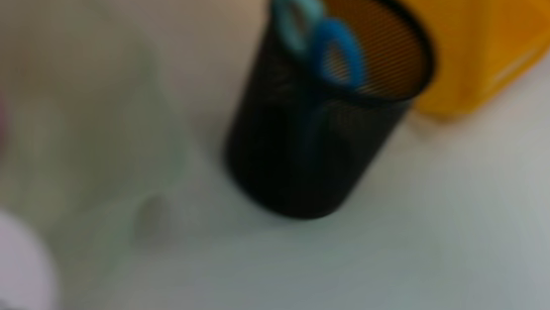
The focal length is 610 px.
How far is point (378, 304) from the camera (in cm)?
33.9
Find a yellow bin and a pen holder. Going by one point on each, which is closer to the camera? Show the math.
Yellow bin: pixel (465, 25), depth ≈ 34.7 cm
Pen holder: pixel (308, 133), depth ≈ 28.1 cm
Depths: 28.1 < 34.7
Closer to the camera: pen holder
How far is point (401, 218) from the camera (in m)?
0.379
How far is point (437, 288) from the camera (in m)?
0.360
